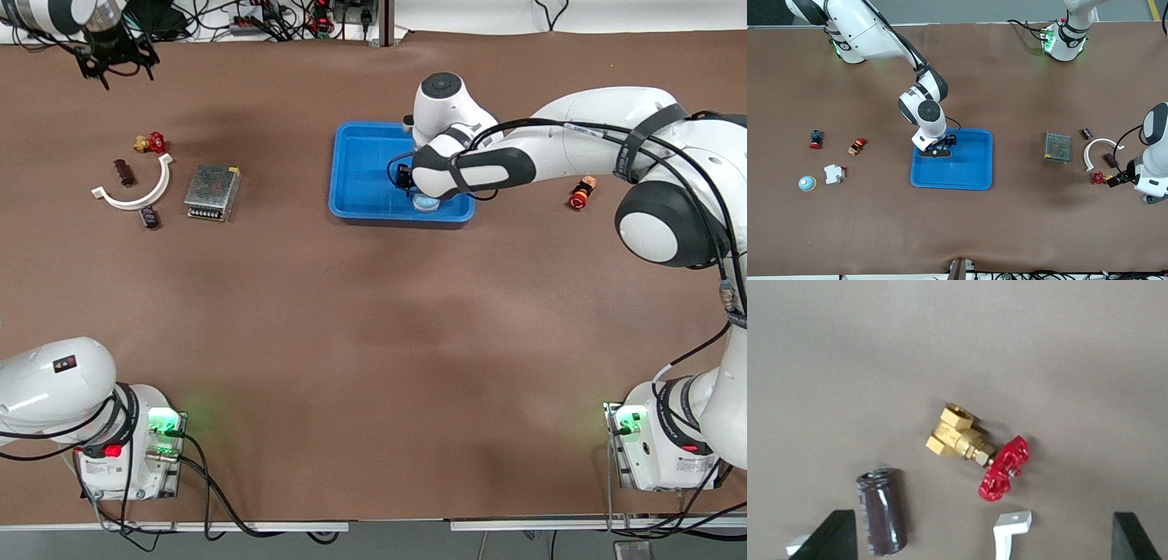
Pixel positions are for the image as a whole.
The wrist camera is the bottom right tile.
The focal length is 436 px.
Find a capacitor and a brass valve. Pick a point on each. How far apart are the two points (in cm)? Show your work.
Capacitor: pixel (881, 511), depth ≈ 33.2 cm
Brass valve: pixel (975, 451), depth ≈ 32.0 cm
Offset across the image ≈ 8.8 cm
Depth offset = 33.2 - 32.0 = 1.2 cm
Total distance = sqrt(offset across the image^2 + depth offset^2) = sqrt(8.8^2 + 1.2^2) = 8.9 cm
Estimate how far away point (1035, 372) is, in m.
0.332
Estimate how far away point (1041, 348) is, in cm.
33.0
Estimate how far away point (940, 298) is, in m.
0.336
